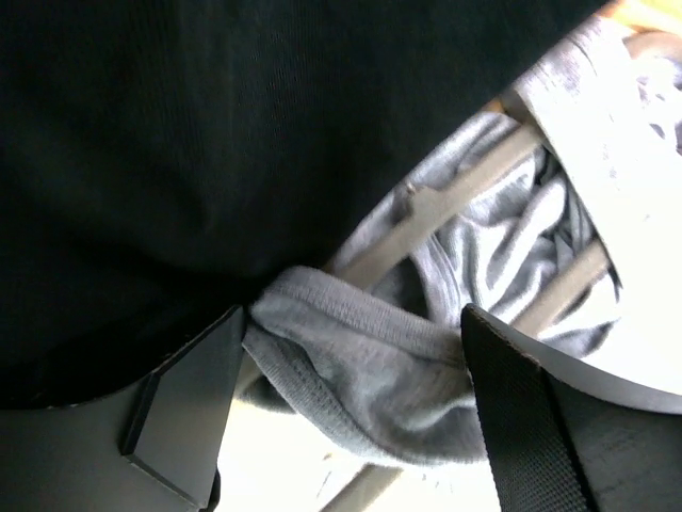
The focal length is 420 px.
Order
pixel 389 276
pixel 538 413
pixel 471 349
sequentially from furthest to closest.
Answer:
pixel 389 276
pixel 471 349
pixel 538 413

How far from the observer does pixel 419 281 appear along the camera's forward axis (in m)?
0.15

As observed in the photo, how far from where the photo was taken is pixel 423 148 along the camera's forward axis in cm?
14.0

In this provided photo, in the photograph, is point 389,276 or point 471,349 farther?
point 389,276

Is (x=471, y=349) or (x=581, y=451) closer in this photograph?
(x=581, y=451)

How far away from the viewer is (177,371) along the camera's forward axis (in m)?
0.09

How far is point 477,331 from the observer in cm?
12.1

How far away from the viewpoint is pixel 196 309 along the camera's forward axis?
0.420 feet

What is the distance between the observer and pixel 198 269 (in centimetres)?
12.3

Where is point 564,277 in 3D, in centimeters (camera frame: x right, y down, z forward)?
(8.6, 0.8, 16.3)

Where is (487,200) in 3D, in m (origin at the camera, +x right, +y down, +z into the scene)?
(0.055, -0.022, 0.162)

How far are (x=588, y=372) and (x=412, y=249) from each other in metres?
0.08

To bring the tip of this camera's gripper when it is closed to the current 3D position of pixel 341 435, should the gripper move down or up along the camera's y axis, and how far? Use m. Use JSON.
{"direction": "down", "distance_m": 0.036}

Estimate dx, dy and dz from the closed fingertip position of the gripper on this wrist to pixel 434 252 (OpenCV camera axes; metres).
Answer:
(0.031, -0.021, 0.004)

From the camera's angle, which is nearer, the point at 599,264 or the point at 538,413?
the point at 538,413

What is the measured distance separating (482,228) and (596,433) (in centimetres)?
10.1

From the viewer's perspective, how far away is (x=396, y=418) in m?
0.13

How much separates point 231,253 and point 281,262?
0.02 meters

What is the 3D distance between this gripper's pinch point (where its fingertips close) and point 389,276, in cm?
1.9

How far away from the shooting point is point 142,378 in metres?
0.08

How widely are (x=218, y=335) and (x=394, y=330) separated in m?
0.05

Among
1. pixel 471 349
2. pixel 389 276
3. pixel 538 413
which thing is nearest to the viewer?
pixel 538 413

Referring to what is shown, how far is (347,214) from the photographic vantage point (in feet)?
0.46

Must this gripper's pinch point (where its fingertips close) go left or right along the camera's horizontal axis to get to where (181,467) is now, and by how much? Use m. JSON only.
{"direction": "left", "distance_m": 0.038}

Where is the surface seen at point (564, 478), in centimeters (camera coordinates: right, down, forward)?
(3.8, 3.9, 7.2)

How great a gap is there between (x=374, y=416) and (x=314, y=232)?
2.44 inches

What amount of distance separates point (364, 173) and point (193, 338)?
0.07 metres
